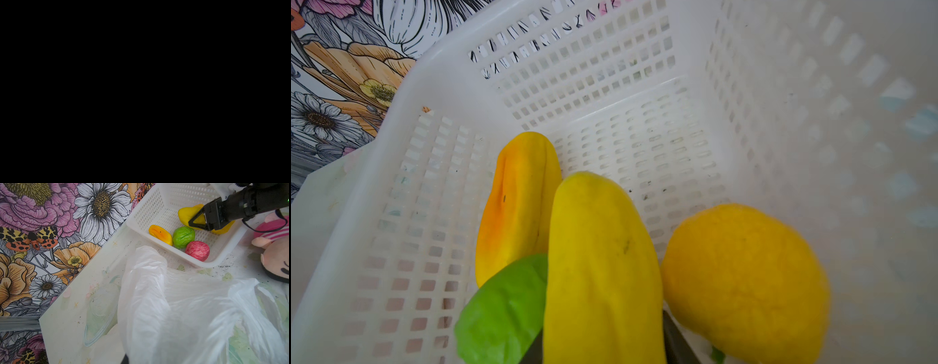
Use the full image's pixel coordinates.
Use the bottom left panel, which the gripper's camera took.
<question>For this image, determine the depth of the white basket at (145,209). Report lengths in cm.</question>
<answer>43.8 cm</answer>
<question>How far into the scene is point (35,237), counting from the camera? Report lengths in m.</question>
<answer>0.374 m</answer>
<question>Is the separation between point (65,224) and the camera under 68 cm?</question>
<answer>Yes</answer>
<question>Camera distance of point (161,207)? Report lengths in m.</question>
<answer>0.485 m</answer>
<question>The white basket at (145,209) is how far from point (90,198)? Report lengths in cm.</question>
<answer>23.4 cm</answer>
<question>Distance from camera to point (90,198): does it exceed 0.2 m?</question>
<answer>Yes</answer>
